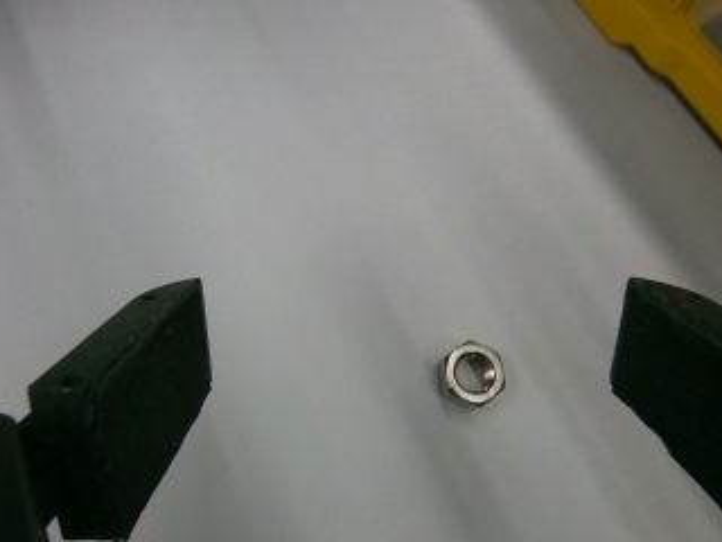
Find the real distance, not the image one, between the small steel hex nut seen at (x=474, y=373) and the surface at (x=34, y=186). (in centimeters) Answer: Approximately 18.6 cm.
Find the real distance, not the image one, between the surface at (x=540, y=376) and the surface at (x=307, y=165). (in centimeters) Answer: Approximately 12.4 cm.
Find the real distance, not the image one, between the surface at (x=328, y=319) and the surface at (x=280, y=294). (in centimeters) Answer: Approximately 2.0 cm.
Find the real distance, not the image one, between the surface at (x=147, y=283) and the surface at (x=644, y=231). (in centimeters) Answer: Approximately 20.2 cm.
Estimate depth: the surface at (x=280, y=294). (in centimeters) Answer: Depth: 18.6 cm.
